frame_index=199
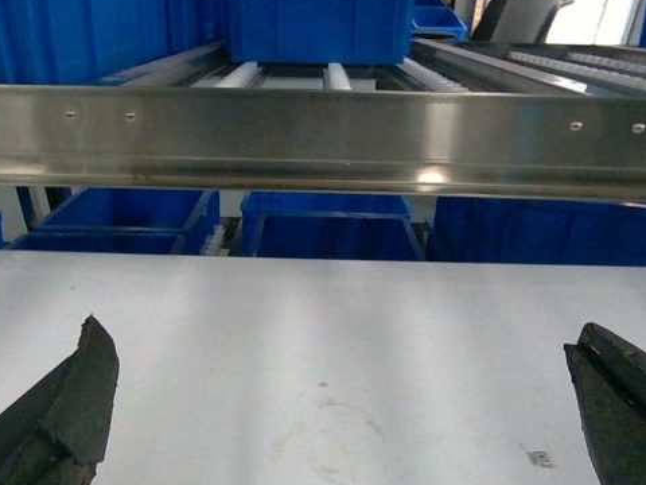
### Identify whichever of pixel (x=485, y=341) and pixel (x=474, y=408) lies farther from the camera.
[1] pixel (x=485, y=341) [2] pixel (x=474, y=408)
[1]

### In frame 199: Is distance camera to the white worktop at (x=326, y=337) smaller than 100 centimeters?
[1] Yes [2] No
[1]

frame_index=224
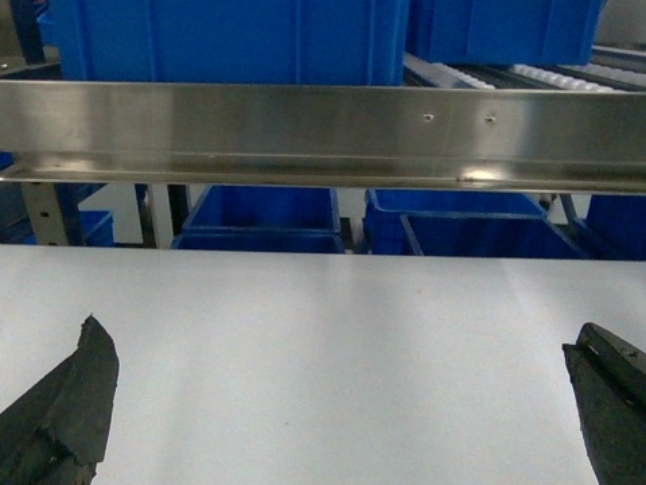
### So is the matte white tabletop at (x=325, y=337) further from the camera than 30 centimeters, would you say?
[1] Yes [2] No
[1]

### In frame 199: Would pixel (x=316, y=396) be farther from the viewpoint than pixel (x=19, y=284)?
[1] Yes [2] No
[2]

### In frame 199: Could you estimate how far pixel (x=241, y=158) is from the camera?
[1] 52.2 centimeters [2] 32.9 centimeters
[1]

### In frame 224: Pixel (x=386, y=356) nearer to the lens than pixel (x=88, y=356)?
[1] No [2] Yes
[1]

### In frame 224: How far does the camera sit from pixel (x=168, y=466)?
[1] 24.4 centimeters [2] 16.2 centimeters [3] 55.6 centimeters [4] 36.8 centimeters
[4]

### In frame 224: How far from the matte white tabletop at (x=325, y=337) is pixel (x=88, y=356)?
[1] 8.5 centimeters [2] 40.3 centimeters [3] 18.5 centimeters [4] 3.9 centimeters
[2]

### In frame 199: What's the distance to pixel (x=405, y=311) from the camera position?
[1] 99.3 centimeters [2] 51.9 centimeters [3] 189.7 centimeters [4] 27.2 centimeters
[2]

